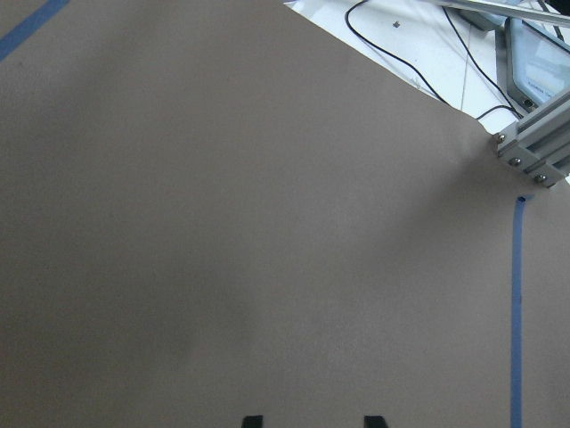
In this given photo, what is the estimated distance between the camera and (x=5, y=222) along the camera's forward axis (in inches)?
8.13

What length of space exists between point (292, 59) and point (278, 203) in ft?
0.456

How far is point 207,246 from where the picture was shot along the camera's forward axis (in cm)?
24.4

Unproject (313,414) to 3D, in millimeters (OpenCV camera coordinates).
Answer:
(16, 108, 225)

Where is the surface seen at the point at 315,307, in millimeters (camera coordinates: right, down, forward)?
(19, 56, 254)

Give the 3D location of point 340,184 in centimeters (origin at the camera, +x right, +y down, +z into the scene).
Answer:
(4.1, -2.4, 30.6)

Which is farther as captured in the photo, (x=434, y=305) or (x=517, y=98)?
(x=517, y=98)

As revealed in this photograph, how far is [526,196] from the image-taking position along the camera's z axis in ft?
1.278

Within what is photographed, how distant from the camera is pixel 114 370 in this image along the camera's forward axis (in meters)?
0.198

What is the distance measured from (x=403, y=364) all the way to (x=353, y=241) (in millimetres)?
85

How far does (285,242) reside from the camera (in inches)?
10.47

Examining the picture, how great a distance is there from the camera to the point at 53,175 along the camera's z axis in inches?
8.90

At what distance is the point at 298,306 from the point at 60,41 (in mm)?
225

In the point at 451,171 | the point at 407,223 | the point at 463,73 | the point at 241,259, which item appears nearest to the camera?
the point at 241,259

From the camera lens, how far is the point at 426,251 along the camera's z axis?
1.018ft

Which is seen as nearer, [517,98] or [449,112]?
[449,112]

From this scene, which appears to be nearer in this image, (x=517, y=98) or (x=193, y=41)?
(x=193, y=41)

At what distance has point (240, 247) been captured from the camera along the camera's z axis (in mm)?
252

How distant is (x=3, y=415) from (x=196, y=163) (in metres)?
0.162

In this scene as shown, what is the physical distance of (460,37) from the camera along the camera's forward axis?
69.6 cm

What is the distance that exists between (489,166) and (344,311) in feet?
0.743

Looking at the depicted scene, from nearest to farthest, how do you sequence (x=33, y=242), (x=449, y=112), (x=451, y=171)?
(x=33, y=242)
(x=451, y=171)
(x=449, y=112)
